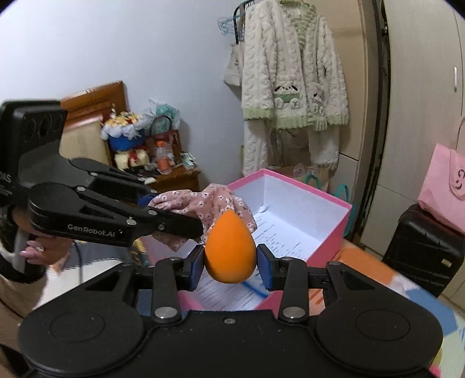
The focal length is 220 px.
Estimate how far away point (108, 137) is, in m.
1.024
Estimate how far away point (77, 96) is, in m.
0.930
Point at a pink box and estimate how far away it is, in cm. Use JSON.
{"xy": [301, 221], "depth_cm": 42.7}
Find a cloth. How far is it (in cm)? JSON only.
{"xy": [207, 205], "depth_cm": 18.6}
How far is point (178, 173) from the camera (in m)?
1.102
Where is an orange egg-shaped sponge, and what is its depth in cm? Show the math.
Position in the image: (230, 246)
Edges: (230, 209), (230, 283)
Apparent span = 283 - 209 = 74 px
Actual span ≈ 4.9 cm
Depth = focal length * actual span / apparent span = 220 * 4.9 / 74 = 14.6 cm
